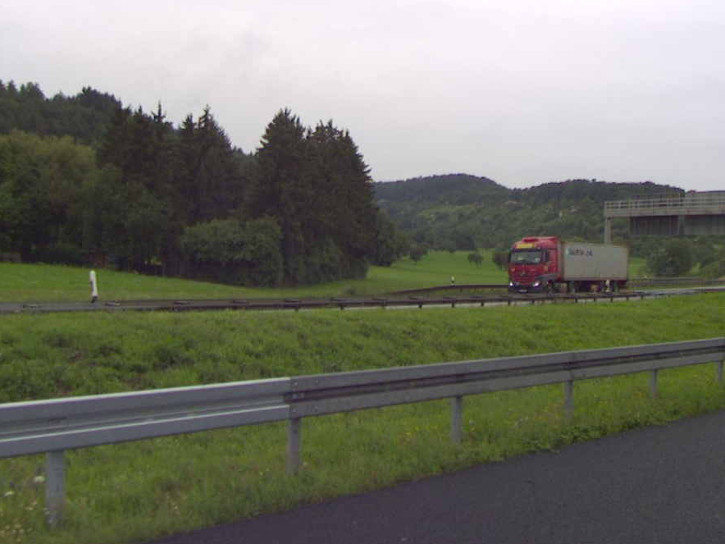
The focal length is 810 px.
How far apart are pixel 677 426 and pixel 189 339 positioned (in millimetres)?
5726

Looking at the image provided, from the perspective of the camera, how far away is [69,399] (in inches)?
323

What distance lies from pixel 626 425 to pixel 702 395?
2063 mm

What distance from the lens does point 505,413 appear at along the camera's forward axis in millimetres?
8854

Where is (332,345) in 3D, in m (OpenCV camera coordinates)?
(-0.46, 1.04, 11.95)

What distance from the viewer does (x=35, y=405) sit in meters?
7.92

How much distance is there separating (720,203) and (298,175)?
40.0 m

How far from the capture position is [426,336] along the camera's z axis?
1399 centimetres

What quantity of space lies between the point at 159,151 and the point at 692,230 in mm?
52093

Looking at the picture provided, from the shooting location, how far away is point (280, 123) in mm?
76406

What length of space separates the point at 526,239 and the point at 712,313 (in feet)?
106

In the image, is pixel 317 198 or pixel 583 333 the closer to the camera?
pixel 583 333

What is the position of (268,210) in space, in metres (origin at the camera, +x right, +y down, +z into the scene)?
(-8.80, -5.49, 74.83)

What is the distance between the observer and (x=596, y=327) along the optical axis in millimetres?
17999

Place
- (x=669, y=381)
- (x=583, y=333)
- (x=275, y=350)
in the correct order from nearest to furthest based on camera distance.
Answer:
1. (x=275, y=350)
2. (x=669, y=381)
3. (x=583, y=333)

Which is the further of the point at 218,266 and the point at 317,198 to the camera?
the point at 317,198

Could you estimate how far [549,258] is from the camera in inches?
2185

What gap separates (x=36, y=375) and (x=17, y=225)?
2941 inches

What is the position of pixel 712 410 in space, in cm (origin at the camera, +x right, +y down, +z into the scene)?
(415, 161, 1038)

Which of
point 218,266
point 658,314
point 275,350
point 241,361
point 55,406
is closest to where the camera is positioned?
point 55,406

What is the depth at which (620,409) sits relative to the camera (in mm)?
9296

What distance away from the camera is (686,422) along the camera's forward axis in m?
9.21
